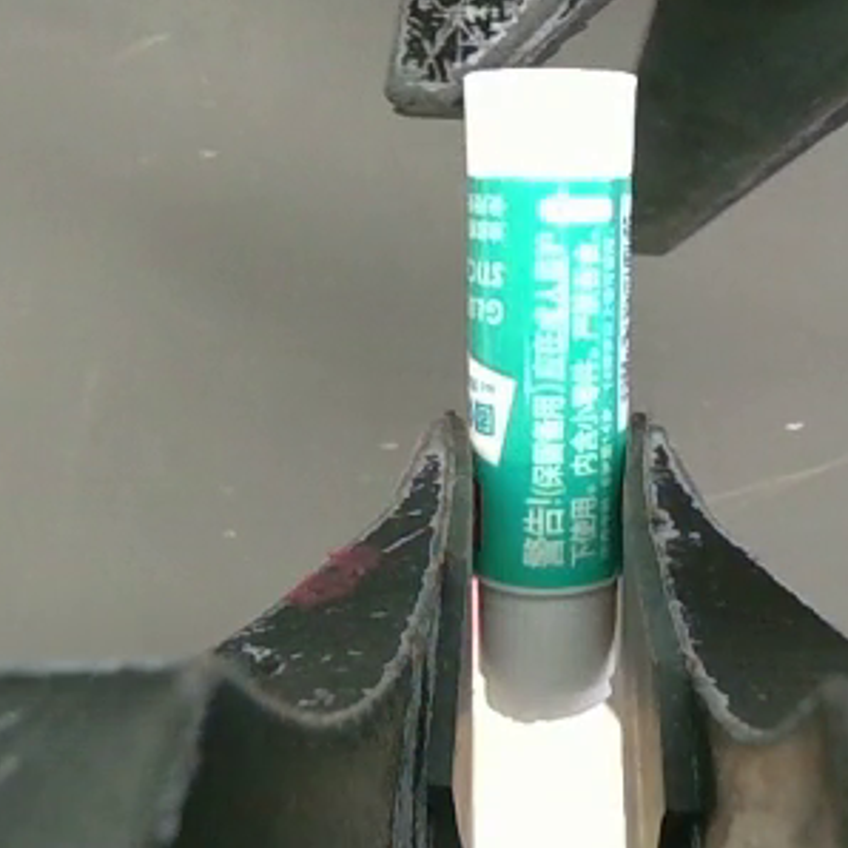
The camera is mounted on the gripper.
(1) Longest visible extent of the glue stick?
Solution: 75 mm
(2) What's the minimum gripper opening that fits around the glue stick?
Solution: 18 mm
